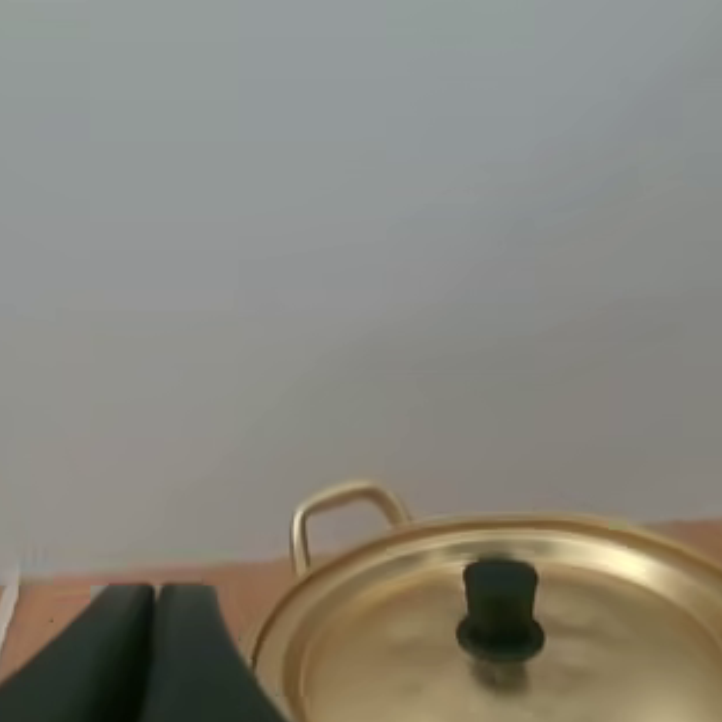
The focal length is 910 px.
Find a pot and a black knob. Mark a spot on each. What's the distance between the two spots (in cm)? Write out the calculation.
Pot: at (570, 690), depth ≈ 26.7 cm
Black knob: at (498, 630), depth ≈ 28.2 cm
Difference in the image plane ≈ 2.2 cm
Depth difference = 28.2 − 26.7 = 1.5 cm
Straight-line distance = √(difference in the image plane² + depth difference²) = √(2.2² + 1.5²) = 2.7 cm
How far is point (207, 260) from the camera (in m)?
0.452
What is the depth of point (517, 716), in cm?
26.0
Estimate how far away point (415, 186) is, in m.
0.439
